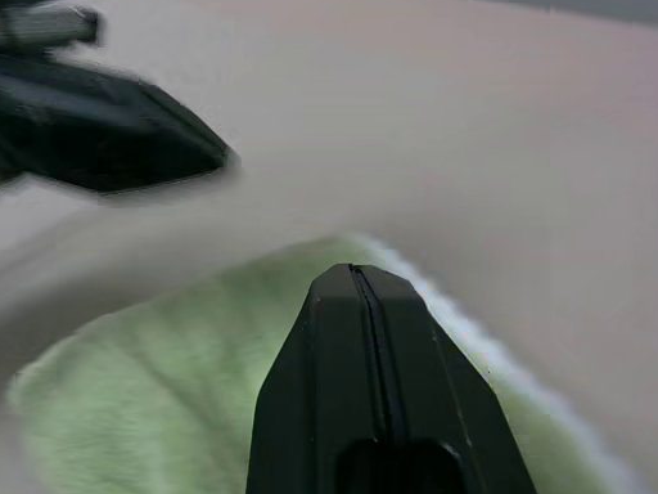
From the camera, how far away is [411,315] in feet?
0.244

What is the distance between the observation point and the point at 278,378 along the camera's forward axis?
68mm

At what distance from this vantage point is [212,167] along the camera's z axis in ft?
0.439

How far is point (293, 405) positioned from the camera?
63 mm

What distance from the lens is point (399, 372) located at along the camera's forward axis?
0.065 meters

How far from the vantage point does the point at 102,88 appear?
11.8cm

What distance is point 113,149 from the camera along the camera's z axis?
0.376 ft

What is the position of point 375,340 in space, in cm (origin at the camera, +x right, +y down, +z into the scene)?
(0.6, 1.3, 7.0)

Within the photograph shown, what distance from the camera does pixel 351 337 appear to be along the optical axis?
0.070 meters

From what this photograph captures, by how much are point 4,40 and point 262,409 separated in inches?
4.80

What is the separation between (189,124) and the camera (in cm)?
13.1

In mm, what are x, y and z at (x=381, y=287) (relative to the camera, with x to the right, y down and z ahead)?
(8, 6, 81)

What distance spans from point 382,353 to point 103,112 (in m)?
0.086

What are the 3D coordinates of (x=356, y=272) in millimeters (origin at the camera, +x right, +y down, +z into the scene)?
(5, 4, 87)

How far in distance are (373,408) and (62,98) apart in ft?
0.328
